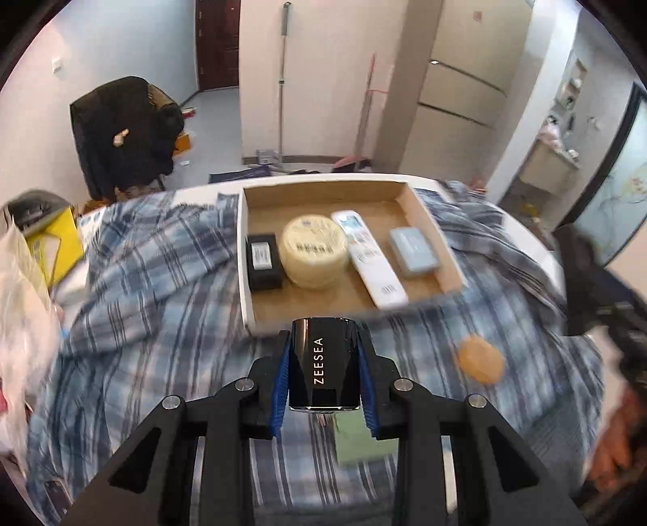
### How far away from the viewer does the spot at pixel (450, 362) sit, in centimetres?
Approximately 23.6 cm.

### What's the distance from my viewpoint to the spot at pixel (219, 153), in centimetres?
Approximately 169.0 cm.

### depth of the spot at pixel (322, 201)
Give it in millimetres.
Approximately 335 mm.

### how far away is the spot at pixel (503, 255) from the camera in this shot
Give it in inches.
Approximately 11.8 in.

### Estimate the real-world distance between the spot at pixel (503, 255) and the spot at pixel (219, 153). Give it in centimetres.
Approximately 199.1 cm.

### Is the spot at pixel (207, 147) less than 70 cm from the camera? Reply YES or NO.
NO.

